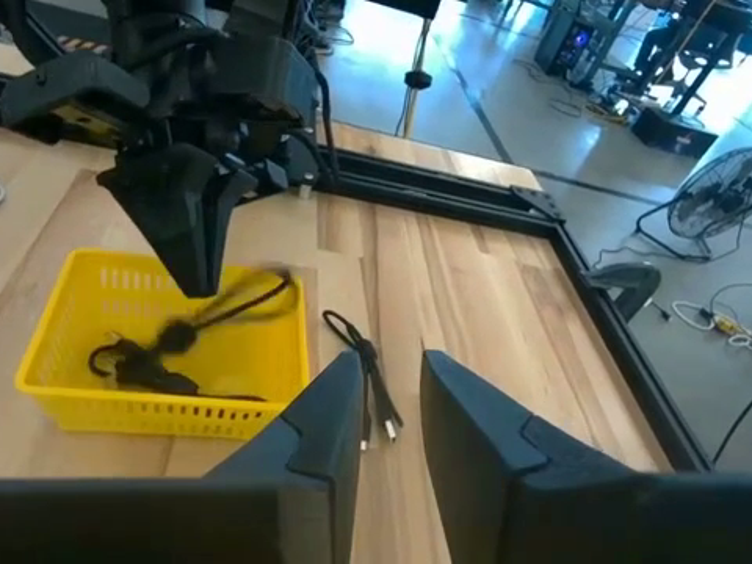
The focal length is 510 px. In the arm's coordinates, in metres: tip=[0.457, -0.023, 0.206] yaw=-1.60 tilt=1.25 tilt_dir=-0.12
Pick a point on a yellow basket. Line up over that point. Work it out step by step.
Yellow basket: at (116, 295)
Going straight down, the gripper lands: below the picture
Error right in the picture: about -0.125 m
Error up in the picture: about 0.191 m
Picture right, in the arm's axes = (cos(yaw), sin(yaw)) = (cos(-1.60), sin(-1.60)) = (-0.029, -1.000)
Picture up, in the arm's axes = (-sin(yaw), cos(yaw)) = (1.000, -0.029)
Move = error right * picture right + error up * picture up = -0.125 * (-0.029, -1.000) + 0.191 * (1.000, -0.029) = (0.195, 0.119) m
New position = tip + move = (0.457, -0.023) + (0.195, 0.119) = (0.652, 0.096) m
Distance to move = sqrt(0.195^2 + 0.119^2) = 0.228 m
Already lined up (within 0.02 m)? 0.228 >= 0.02, so no
